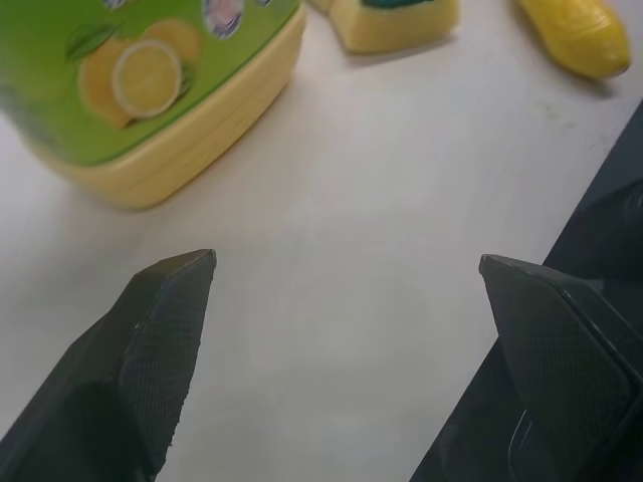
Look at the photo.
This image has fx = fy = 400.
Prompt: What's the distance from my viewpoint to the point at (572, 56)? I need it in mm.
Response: 220 mm

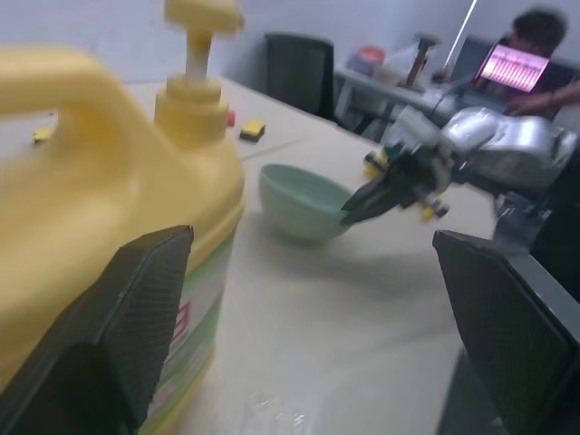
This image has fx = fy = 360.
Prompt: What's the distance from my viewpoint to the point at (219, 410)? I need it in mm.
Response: 238 mm

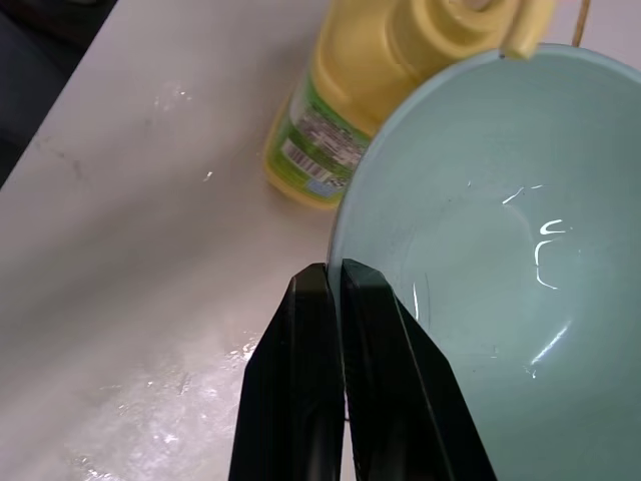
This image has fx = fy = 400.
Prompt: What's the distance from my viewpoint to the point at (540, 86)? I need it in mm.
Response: 110 mm

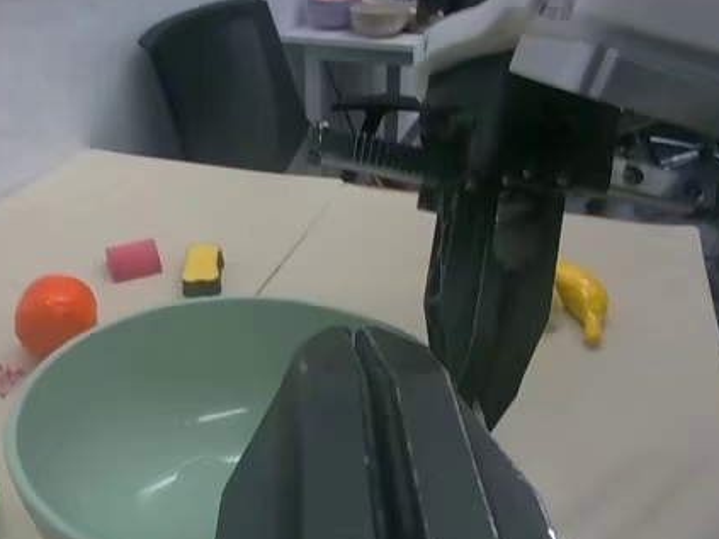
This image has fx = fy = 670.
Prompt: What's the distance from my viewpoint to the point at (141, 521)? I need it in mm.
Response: 179 mm

